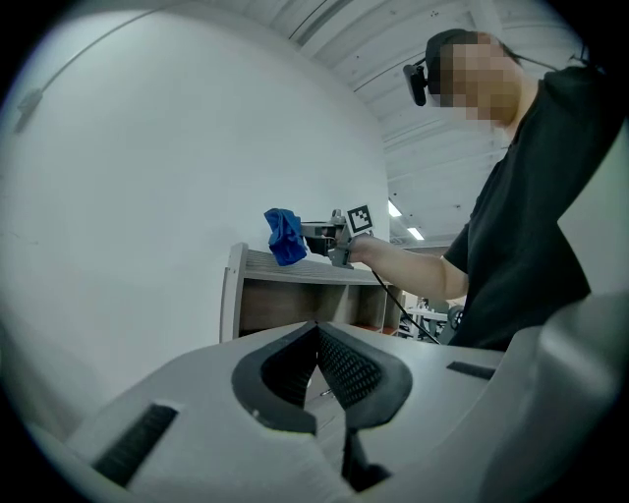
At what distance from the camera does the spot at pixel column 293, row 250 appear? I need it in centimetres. 35.8 cm
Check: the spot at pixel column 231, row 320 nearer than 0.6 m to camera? yes
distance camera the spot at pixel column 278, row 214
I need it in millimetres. 329 mm
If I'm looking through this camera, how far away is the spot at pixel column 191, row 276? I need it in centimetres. 28.8 cm
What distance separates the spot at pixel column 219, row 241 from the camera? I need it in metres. 0.338 m
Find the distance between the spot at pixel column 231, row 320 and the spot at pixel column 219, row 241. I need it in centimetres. 20.4 cm
